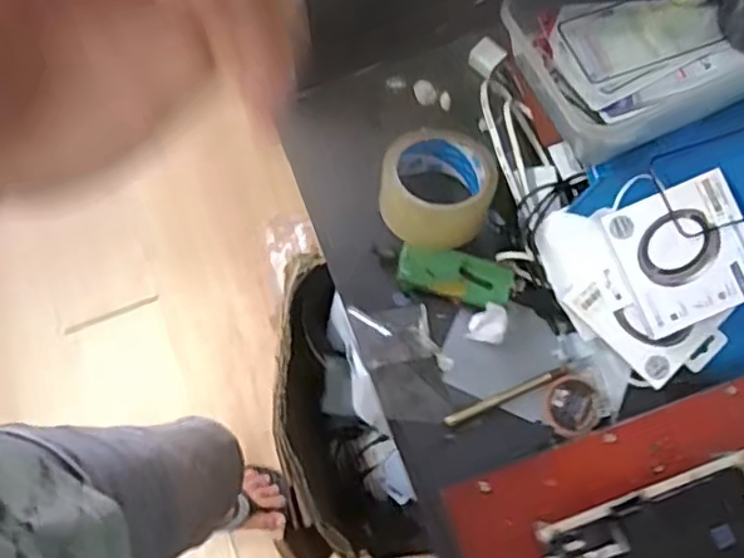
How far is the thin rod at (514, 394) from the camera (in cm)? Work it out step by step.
Opposite edges: (445, 424), (567, 370)
Actual size ≈ 11.4 cm
Apparent size = √((567 - 445)² + (424 - 370)²) = 133 px
Focal length ≈ 710 px
Depth = focal length · actual size / apparent size = 710 · 11.4 / 133 = 60.9 cm
